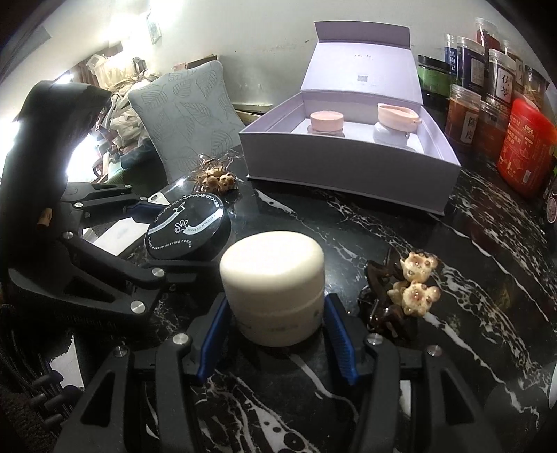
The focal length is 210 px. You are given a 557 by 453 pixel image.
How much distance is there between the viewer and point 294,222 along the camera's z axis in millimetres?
192

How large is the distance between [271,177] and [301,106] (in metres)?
0.21

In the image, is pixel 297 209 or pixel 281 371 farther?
pixel 297 209

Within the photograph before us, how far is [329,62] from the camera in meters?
0.32

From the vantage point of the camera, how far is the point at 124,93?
55.26 inches

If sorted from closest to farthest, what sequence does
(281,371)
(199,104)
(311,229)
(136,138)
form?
(281,371) → (311,229) → (199,104) → (136,138)

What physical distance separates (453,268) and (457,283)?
0.01 meters

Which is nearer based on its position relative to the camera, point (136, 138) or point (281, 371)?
point (281, 371)

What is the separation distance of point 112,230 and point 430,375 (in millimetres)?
337

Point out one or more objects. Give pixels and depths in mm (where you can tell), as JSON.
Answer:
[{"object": "black marble table", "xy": [470, 251]}, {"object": "white cream jar", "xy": [275, 293], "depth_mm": 91}]

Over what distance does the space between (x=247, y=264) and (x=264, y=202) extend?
0.417 ft

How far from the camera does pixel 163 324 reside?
14.3 cm

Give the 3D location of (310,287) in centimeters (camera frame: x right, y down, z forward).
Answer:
(1.6, 2.1, 9.7)

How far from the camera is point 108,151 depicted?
167.1 centimetres

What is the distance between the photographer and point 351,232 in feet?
0.57

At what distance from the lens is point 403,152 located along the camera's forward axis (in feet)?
0.49

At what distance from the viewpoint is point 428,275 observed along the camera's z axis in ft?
0.32

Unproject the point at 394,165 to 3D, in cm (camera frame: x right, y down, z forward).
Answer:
(10.5, -6.8, 16.2)
